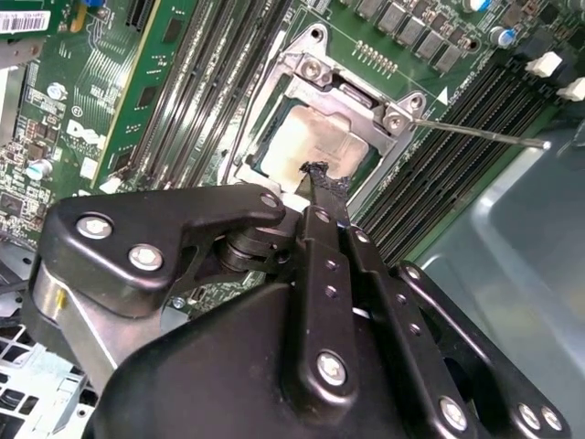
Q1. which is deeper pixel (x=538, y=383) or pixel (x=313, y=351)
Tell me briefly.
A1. Probably pixel (x=538, y=383).

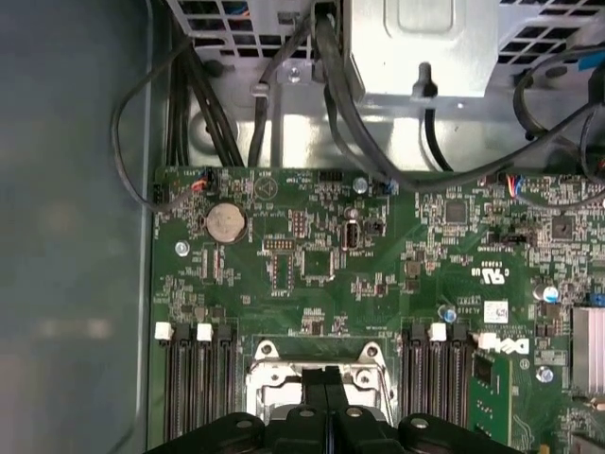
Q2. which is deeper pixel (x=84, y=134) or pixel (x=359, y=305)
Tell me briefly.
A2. Probably pixel (x=359, y=305).

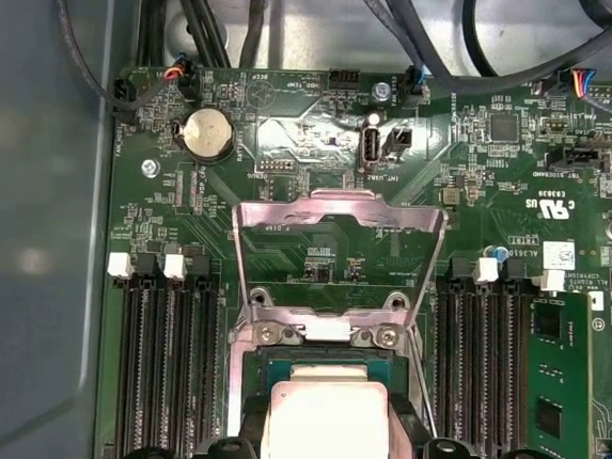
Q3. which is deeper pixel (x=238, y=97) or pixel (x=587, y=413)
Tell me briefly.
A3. Probably pixel (x=238, y=97).

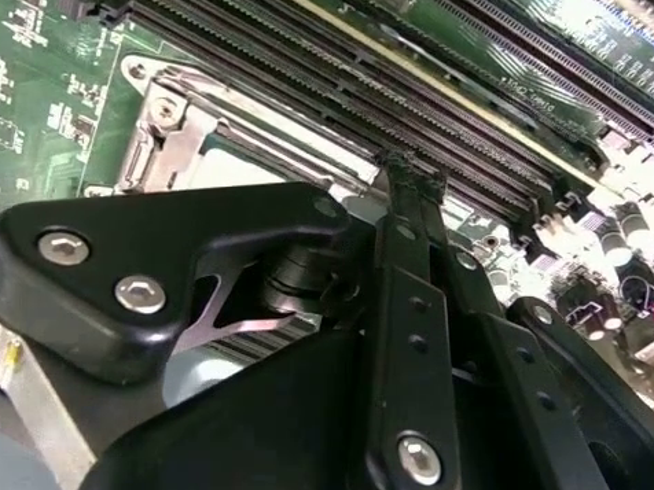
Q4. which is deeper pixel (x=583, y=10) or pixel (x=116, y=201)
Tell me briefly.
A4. Probably pixel (x=583, y=10).

